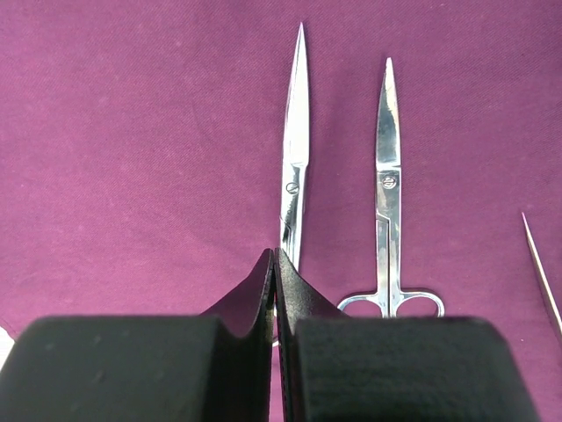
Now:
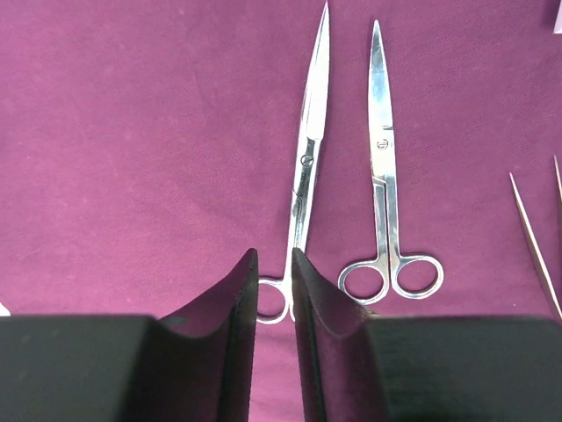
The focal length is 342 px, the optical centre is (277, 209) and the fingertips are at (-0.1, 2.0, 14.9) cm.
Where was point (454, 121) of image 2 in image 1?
[465, 159]
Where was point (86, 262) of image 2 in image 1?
[83, 287]
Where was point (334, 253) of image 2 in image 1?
[334, 286]
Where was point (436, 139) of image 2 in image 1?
[445, 176]
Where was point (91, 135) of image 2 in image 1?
[86, 165]
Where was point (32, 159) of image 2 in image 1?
[26, 187]
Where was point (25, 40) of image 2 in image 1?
[16, 70]
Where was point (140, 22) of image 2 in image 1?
[134, 53]
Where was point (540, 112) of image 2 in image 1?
[557, 151]
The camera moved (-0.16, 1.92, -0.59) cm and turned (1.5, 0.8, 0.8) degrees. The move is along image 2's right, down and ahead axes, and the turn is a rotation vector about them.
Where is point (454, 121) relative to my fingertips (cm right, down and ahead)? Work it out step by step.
In image 1: (465, 159)
Lens distortion: small
With the camera's turn undone = (465, 159) rotated by (-1.5, -0.8, -0.8) degrees = (458, 166)
Shift in y = 166 - 121 = 45 px
Pixels from centre = 166 - 209 = -43 px
Depth = (focal length * move down - pixels from centre * move ahead) / shift = (342 * 1.92 - (-43) * (-0.59)) / 45 = (656.64 - 25.37) / 45 = 631.27 / 45 = 14.0 cm
Right of the camera: about 7.4 cm
Down from the camera: about -3.6 cm
Offset = (right, down, depth) - fingertips = (7.4, -3.6, 14.0) - (-0.1, 2.0, 14.9) = (7.5, -5.6, -0.9) cm
Between the fingers? no
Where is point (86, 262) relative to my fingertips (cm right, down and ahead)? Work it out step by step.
In image 1: (83, 287)
Lens distortion: small
With the camera's turn undone = (83, 287) rotated by (-1.5, -0.8, -0.8) degrees = (77, 300)
Shift in y = 300 - 262 = 38 px
Pixels from centre = 300 - 209 = 91 px
Depth = (focal length * move down - pixels from centre * move ahead) / shift = (342 * 1.92 - 91 * (-0.59)) / 38 = (656.64 - (-53.69)) / 38 = 710.33 / 38 = 18.7 cm
Right of the camera: about -10.6 cm
Down from the camera: about 2.9 cm
Offset = (right, down, depth) - fingertips = (-10.6, 2.9, 18.7) - (-0.1, 2.0, 14.9) = (-10.5, 0.9, 3.8) cm
Between the fingers? no
